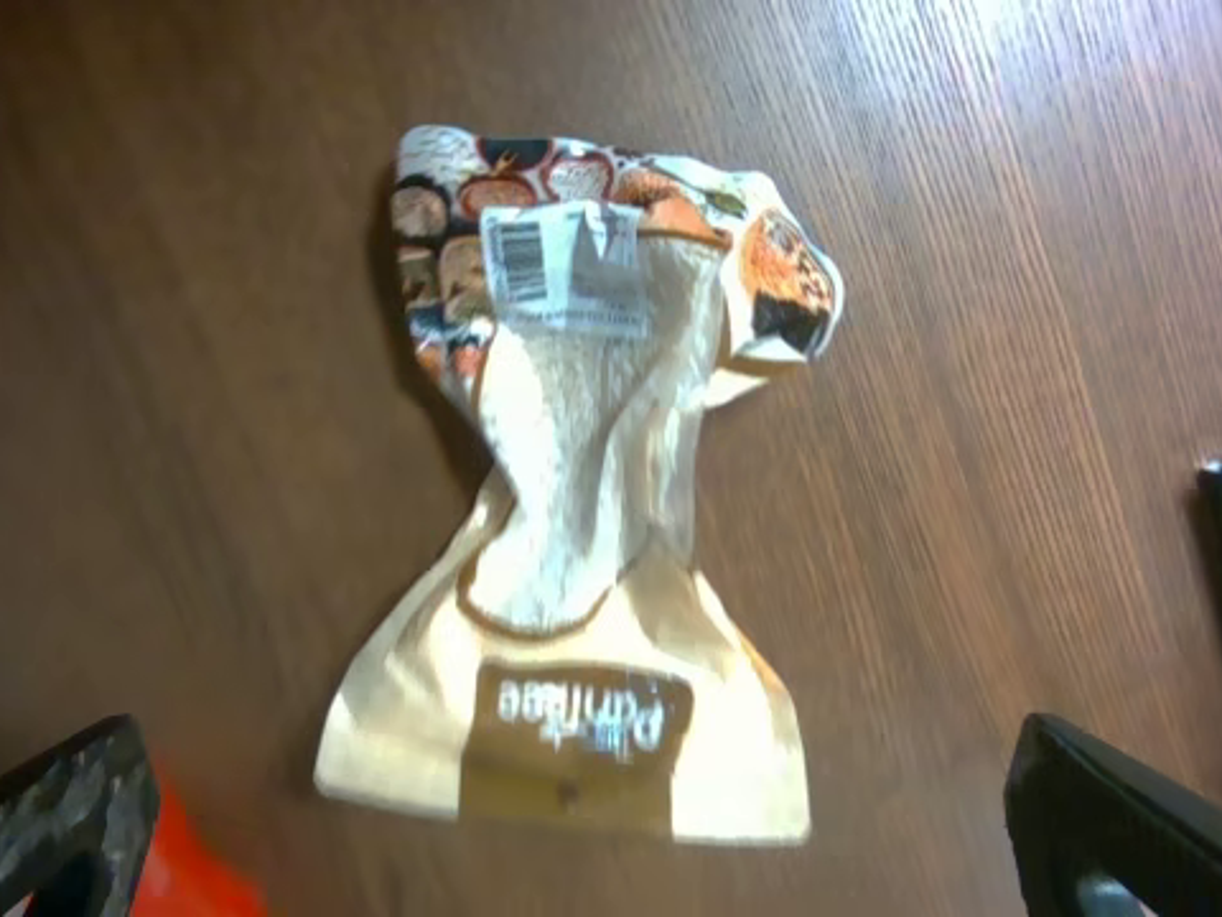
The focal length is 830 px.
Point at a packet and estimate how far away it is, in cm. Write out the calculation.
Pixel: (561, 699)
Endpoints: (559, 823), (628, 152)
Size in the image = sqrt((628 - 559)^2 + (823 - 152)^2) = 675 px
Physical size ≈ 20.4 cm
Distance from the camera = focal length * physical size / size in the image = 830 * 20.4 / 675 = 25.1 cm
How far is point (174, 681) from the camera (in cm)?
27.4
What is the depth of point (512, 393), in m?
0.251
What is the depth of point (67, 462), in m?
0.261
